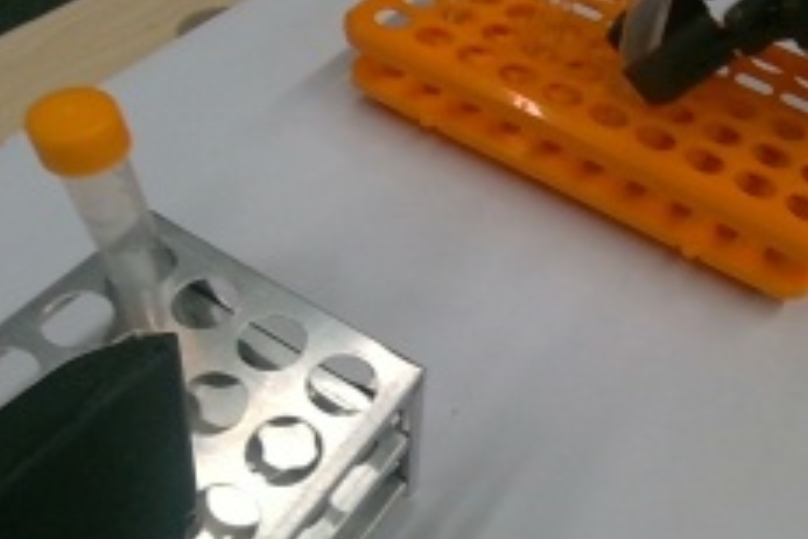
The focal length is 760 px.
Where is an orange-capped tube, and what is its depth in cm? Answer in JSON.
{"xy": [75, 117], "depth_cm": 17.4}
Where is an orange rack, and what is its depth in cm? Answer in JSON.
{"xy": [732, 173], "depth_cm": 31.0}
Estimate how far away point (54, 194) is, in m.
0.325
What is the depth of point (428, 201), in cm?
34.8
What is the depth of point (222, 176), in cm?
34.3
